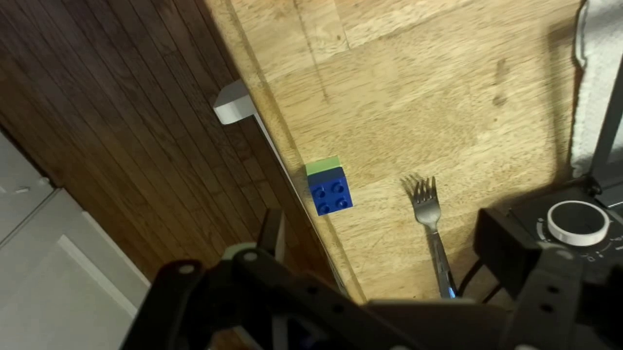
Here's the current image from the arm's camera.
Estimate depth: the fork. (Use "None" if it's out of view.) 36.9 cm.
Can you tell how far point <17, 290> is from the camera? 109.6 cm.
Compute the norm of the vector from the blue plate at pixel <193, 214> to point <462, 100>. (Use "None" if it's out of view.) None
